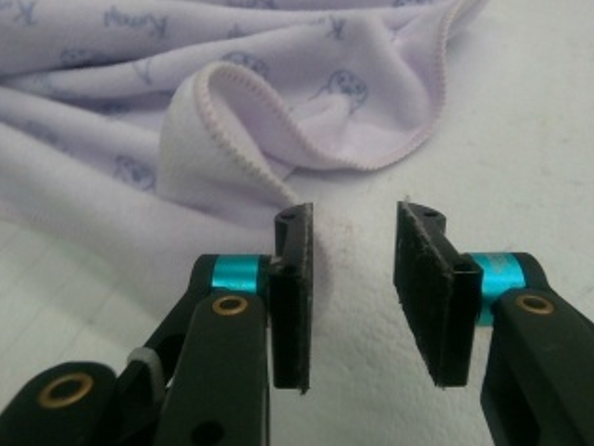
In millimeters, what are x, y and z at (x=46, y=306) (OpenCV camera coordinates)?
(-90, 30, 151)

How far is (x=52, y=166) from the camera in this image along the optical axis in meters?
0.16

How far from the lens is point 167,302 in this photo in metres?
0.13

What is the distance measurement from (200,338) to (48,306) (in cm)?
11.8

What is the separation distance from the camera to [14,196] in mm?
177

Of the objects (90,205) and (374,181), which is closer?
(90,205)

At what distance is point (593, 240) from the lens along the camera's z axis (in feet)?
0.46

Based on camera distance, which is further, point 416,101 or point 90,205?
point 416,101

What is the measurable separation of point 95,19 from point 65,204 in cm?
8.9

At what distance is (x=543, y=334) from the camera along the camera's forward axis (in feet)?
0.20

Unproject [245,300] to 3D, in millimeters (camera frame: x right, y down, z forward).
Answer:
(-9, 13, 71)

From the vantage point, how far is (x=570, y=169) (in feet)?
0.52

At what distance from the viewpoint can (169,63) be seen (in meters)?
0.18

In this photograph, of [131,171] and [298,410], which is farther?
[131,171]

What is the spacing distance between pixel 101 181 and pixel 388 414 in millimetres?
120

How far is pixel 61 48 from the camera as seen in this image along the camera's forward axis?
0.19m

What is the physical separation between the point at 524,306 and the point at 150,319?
112mm

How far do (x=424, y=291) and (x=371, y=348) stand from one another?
0.163ft

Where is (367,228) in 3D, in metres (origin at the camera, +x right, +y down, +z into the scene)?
(0.027, 0.002, 0.154)

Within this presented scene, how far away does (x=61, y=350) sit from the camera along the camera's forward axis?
0.461ft

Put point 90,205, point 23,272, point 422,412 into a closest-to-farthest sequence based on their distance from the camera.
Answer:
point 422,412 → point 90,205 → point 23,272

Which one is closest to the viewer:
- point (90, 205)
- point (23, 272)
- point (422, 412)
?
point (422, 412)

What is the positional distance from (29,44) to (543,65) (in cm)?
24.3
